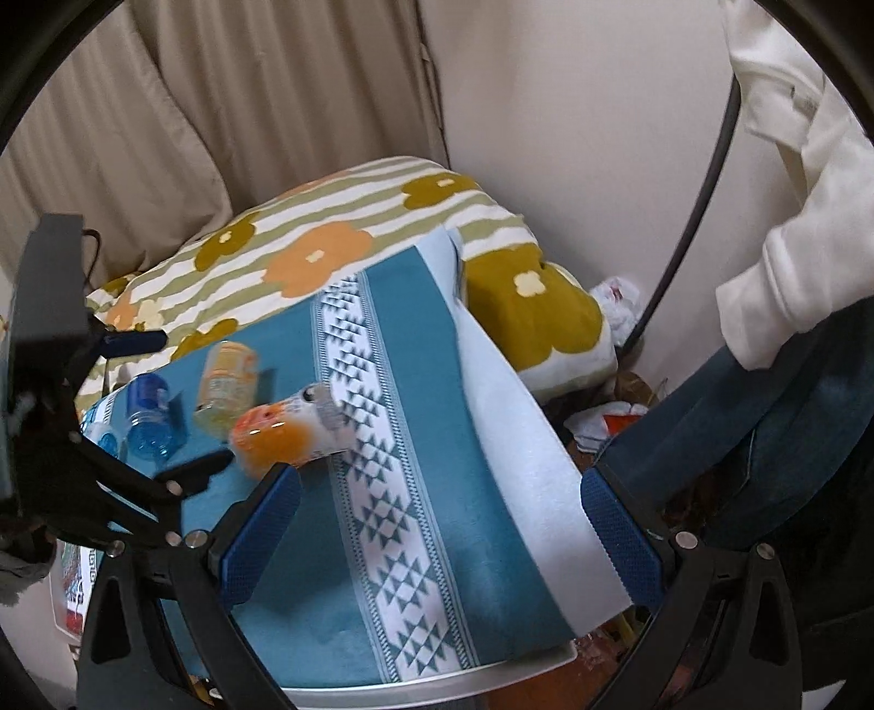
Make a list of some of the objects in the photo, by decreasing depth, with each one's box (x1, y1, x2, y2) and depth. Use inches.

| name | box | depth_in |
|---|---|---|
| floral striped blanket | [88, 157, 615, 399] | 31.1 |
| clear orange bottle | [193, 341, 258, 441] | 9.9 |
| teal patterned tablecloth | [158, 248, 581, 688] | 8.3 |

